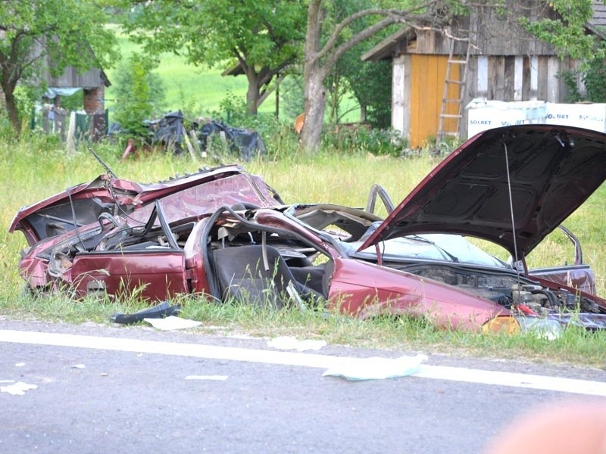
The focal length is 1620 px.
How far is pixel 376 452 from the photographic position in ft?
22.7

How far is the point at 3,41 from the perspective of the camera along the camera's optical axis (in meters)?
45.3

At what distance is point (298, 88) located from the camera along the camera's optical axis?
74.8 meters

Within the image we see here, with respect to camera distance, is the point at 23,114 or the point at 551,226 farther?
the point at 23,114

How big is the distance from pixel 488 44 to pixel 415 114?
3171mm

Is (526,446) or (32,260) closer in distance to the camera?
(526,446)

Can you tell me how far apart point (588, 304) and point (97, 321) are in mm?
3969

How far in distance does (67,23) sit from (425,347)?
3405cm

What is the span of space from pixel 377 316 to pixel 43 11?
32.6 m

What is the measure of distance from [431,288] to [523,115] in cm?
3235

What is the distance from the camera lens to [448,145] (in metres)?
48.0

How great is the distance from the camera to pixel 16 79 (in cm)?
4644

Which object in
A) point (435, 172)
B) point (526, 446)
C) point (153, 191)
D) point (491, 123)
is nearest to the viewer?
point (526, 446)

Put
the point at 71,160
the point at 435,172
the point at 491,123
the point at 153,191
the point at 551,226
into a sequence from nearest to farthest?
the point at 435,172
the point at 551,226
the point at 153,191
the point at 71,160
the point at 491,123

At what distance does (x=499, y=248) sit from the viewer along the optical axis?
22.5 meters

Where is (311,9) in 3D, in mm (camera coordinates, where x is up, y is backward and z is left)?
(5843, -43344, -234)

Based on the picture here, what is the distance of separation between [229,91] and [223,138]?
2204 cm

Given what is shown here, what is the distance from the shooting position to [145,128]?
4162 centimetres

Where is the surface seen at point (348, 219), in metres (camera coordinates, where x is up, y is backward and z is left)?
(0.07, -14.84, -0.42)

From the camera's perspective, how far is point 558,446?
6.87 ft

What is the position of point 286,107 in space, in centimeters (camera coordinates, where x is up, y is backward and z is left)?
(571, -7681, 77)

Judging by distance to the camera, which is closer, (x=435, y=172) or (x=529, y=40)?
(x=435, y=172)

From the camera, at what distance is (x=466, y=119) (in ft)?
163
